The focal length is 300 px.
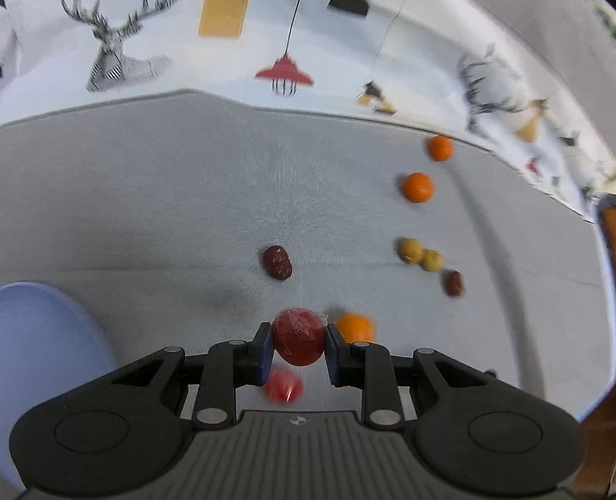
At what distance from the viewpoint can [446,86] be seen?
0.41 metres

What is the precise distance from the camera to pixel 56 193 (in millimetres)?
213

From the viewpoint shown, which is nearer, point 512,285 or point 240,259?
point 240,259

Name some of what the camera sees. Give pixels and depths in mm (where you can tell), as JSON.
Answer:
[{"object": "red wrapped fruit", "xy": [299, 349], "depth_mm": 128}, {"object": "grey cloth", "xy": [190, 193], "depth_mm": 262}, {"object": "orange", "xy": [355, 327], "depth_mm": 240}, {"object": "dark date", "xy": [277, 263], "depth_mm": 254}, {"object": "pale blue plate", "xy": [40, 351]}]

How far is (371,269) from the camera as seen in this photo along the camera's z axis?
0.30 metres

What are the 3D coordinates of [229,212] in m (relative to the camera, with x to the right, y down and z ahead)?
(-0.073, -0.035, 0.269)

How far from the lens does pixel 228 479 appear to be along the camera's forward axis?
0.04 meters

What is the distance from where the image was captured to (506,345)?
322 millimetres

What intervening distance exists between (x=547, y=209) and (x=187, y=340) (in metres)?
0.71

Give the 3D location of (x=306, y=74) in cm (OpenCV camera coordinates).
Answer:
(-0.1, -24.7, 36.1)

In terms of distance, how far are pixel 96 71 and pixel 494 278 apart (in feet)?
2.02

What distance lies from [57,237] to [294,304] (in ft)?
0.79

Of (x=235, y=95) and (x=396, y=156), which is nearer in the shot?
(x=235, y=95)

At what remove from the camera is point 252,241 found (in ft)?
0.88

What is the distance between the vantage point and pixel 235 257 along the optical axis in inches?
10.14

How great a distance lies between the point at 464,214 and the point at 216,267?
33.2cm

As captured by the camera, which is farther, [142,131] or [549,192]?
[549,192]

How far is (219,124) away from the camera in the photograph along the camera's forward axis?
295 millimetres
